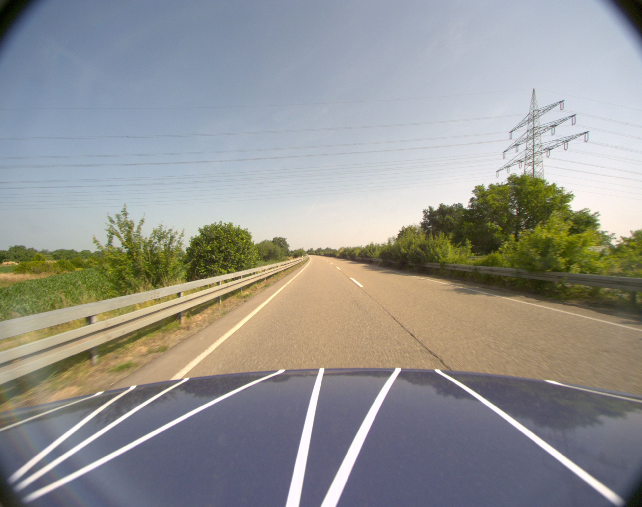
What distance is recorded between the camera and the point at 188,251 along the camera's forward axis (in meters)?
13.8

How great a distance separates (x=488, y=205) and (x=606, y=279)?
1687 inches

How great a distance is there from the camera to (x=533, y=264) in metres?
7.40

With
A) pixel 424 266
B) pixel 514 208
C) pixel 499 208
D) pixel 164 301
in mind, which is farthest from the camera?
pixel 514 208

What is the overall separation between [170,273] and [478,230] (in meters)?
48.5

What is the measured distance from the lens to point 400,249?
1940 cm

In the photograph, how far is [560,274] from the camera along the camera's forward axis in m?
6.68

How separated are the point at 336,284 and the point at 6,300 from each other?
770 inches

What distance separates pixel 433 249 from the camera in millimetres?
14951

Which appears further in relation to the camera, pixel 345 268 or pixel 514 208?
pixel 514 208

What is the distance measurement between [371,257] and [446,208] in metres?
42.9

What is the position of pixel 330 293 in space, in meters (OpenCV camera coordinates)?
(0.33, 1.57, 9.34)

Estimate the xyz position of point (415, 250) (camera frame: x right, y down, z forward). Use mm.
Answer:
(6447, -401, 15592)

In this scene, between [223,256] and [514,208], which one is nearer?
[223,256]

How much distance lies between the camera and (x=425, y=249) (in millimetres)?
15209

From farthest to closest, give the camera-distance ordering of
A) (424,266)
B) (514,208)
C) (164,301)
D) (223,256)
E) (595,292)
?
(514,208) > (424,266) > (223,256) > (595,292) > (164,301)

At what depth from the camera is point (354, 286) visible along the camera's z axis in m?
11.2

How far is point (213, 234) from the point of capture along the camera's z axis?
42.2 feet

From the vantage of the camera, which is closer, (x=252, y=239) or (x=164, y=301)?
(x=164, y=301)

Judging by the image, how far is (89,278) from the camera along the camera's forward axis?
86.2ft

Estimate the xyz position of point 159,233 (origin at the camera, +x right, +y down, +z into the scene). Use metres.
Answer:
(-7.19, -1.00, 9.99)

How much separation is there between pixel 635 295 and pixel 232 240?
1468cm

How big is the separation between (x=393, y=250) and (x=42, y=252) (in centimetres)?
6932
